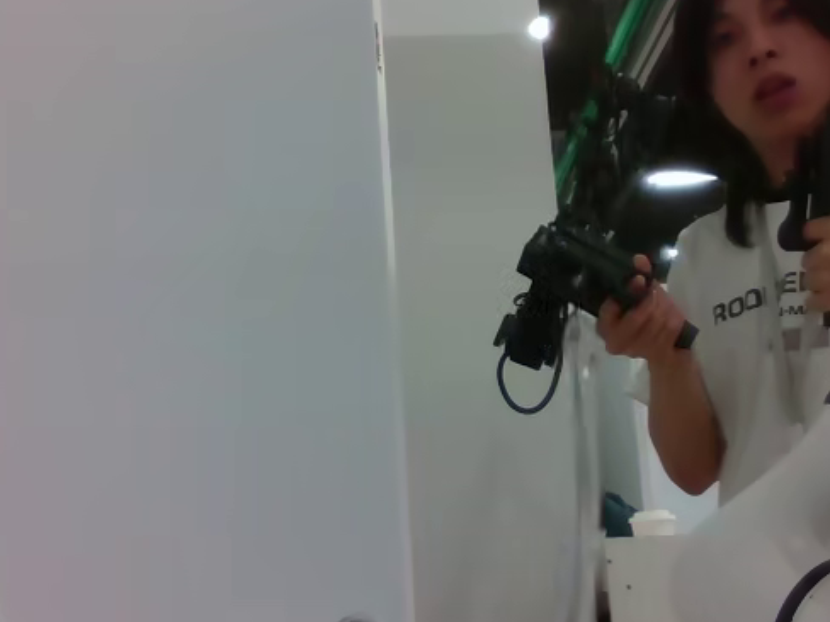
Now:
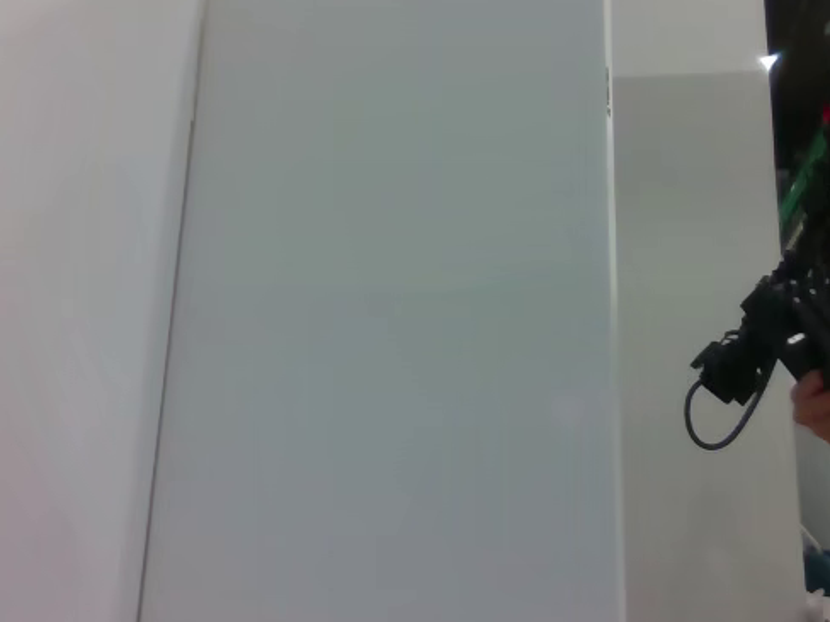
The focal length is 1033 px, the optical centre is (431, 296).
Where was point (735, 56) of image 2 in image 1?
[508, 17]
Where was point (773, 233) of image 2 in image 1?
[549, 191]
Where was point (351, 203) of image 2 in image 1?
[102, 166]
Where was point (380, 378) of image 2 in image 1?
[143, 356]
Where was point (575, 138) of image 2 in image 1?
[345, 95]
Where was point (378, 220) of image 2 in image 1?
[134, 184]
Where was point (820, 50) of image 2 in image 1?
[590, 14]
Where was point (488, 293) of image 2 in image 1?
[260, 260]
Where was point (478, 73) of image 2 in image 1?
[239, 25]
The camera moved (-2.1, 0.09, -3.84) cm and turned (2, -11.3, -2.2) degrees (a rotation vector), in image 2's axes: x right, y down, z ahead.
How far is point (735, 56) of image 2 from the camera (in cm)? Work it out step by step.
Same point in image 1: (508, 17)
Lens distortion: small
Corrected for the turn = (508, 17) rotated by (-2, 11.3, 2.2) degrees = (727, 53)
Disparity in x = 727 − 735 = -8 px, too small to triangulate
Depth ≈ 212.7 cm
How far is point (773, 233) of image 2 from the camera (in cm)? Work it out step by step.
Same point in image 1: (549, 191)
Lens distortion: small
Corrected for the turn = (549, 191) rotated by (-2, 11.3, 2.2) degrees = (766, 232)
Disparity in x = 766 − 773 = -7 px, too small to triangulate
Depth ≈ 202.0 cm
